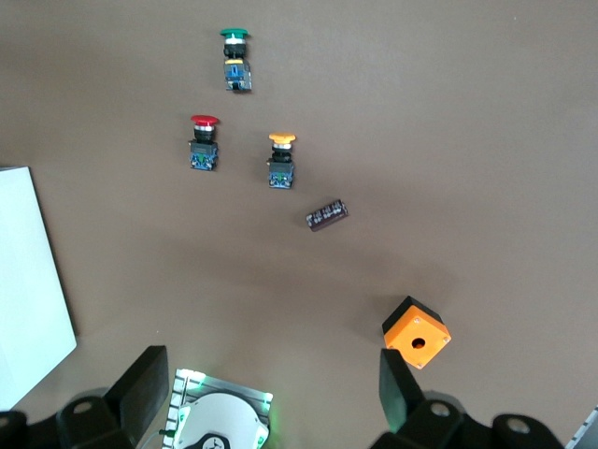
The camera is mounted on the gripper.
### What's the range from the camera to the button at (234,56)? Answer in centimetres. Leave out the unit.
49.2

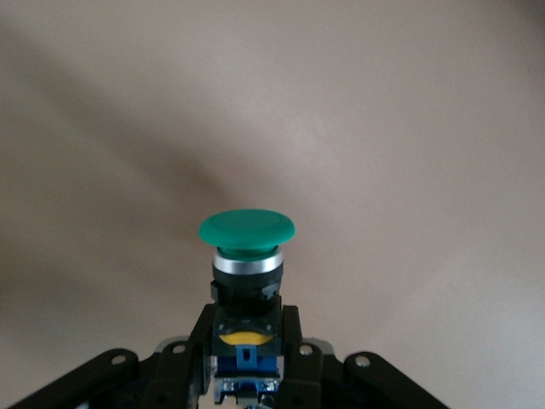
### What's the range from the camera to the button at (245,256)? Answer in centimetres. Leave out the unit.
13.3

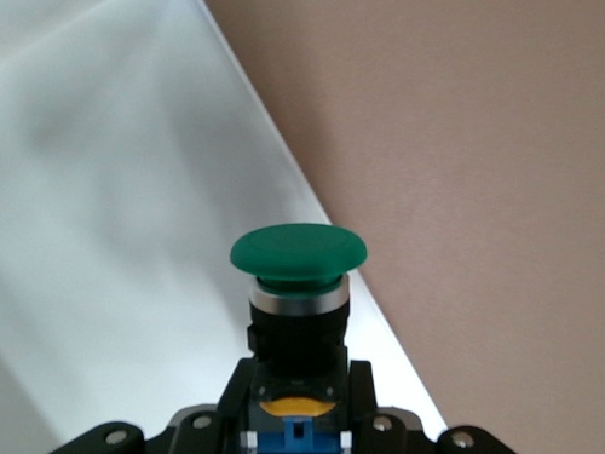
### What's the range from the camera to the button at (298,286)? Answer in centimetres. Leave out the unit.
13.2

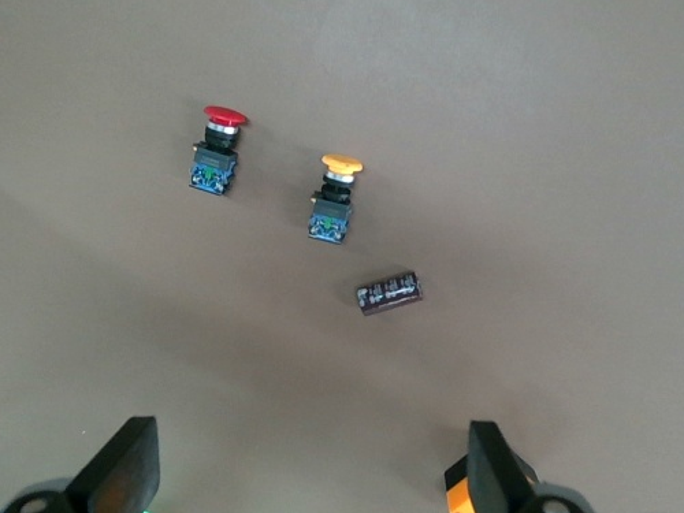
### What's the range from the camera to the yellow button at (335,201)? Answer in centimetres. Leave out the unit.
49.8

